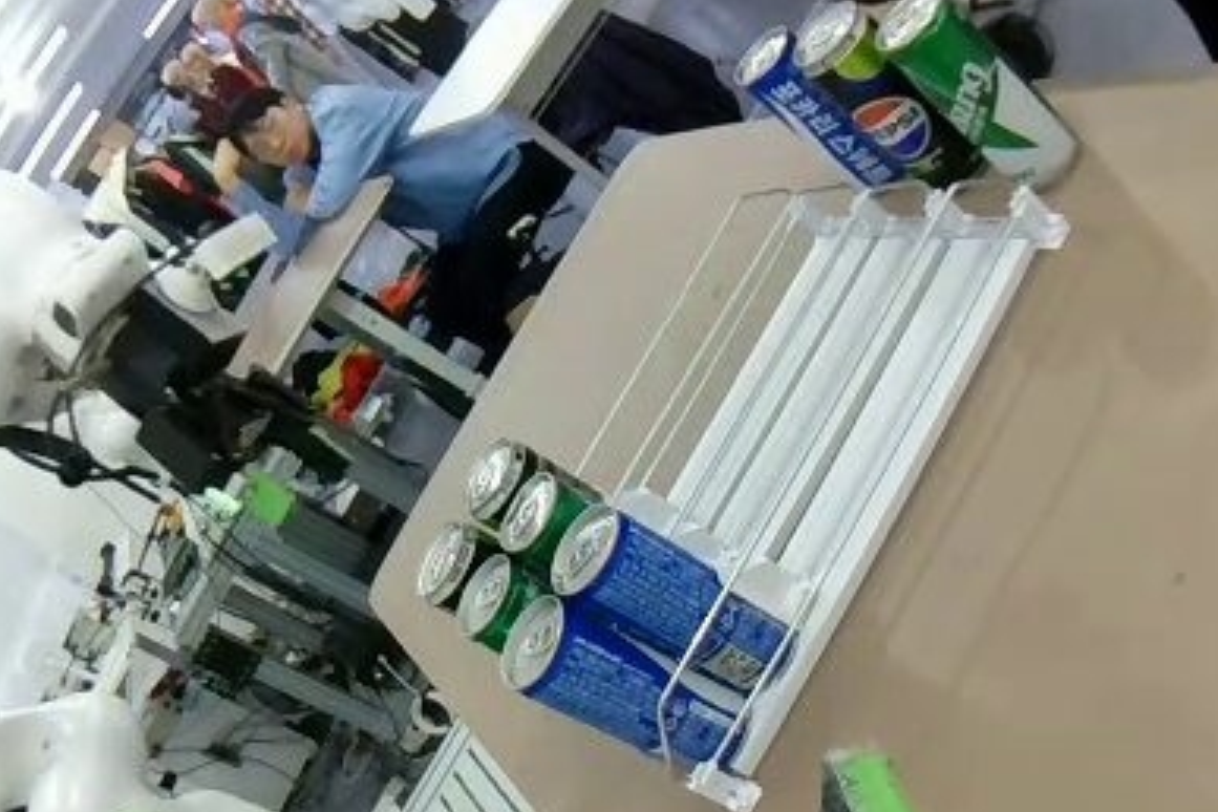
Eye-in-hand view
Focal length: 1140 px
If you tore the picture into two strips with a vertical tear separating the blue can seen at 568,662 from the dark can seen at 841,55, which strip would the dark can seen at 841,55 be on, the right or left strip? Right.
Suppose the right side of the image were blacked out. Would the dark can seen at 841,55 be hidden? Yes.
